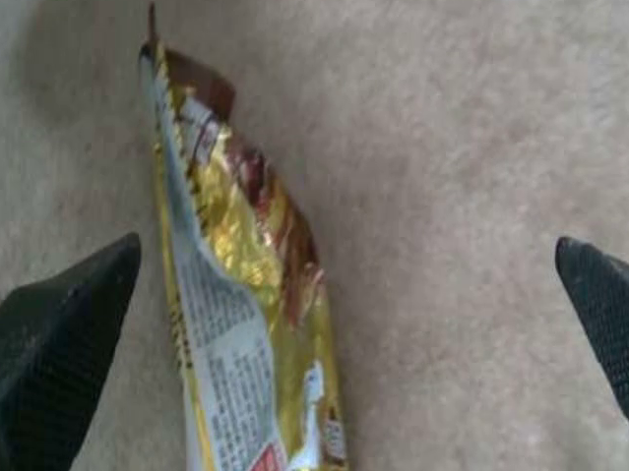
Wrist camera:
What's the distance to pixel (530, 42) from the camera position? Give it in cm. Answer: 22.4
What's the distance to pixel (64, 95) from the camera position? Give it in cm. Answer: 24.5
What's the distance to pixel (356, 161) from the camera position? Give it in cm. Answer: 21.8
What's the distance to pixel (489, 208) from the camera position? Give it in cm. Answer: 19.9
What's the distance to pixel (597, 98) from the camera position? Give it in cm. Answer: 20.9
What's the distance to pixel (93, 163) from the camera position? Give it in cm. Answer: 22.7
